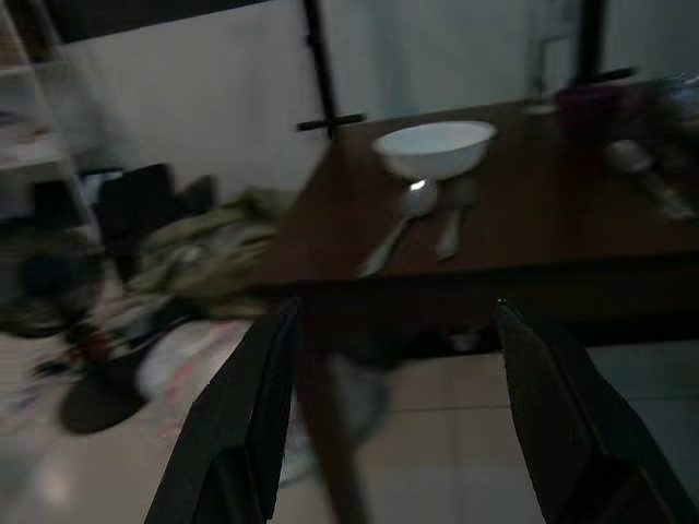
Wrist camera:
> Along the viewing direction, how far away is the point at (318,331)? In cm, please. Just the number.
43.1
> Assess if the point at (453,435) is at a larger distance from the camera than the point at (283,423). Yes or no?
yes
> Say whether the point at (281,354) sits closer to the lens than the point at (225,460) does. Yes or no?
no
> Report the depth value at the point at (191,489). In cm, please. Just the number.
6.2
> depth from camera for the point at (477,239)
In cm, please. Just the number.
43.4
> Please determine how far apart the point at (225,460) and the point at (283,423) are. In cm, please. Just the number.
2.3
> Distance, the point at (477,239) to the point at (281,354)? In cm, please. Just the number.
37.4
